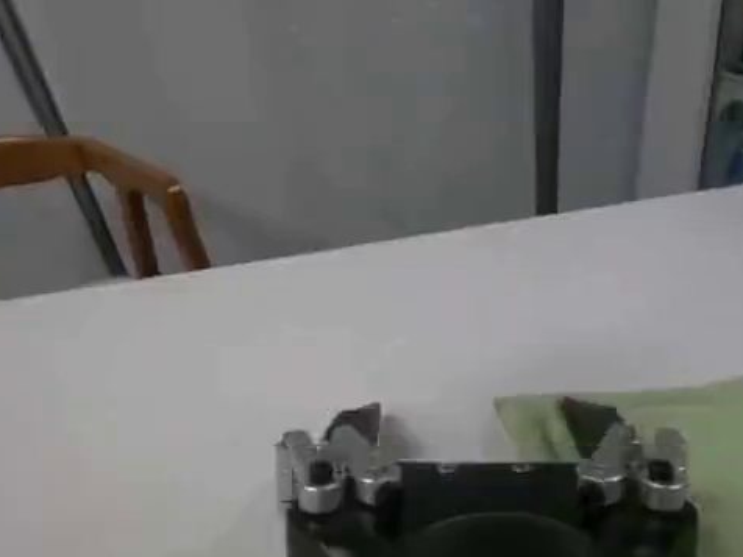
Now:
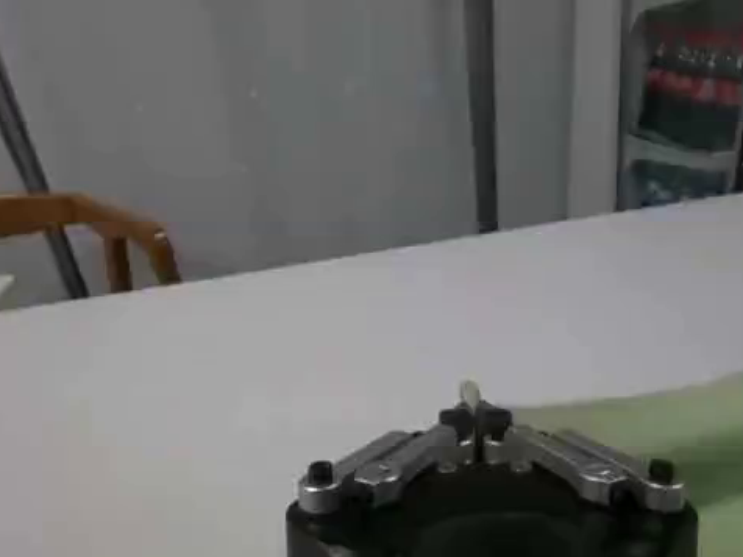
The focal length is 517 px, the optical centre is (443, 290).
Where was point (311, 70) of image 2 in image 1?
out of view
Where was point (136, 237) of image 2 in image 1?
[150, 192]
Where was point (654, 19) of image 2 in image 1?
out of view
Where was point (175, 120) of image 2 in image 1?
[198, 53]
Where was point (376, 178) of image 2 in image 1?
[422, 121]
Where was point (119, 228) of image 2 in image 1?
[132, 180]
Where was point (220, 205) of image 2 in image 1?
[250, 150]
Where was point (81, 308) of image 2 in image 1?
[33, 310]
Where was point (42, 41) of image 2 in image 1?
out of view
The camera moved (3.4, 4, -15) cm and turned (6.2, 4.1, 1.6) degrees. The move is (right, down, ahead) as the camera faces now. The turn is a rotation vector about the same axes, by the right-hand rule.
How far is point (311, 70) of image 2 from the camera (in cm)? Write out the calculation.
Match in image 1: out of view, so can't triangulate
Depth by eye ≈ 138.9 cm
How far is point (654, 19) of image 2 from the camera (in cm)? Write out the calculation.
Match in image 1: out of view, so can't triangulate
Depth by eye ≈ 120.9 cm
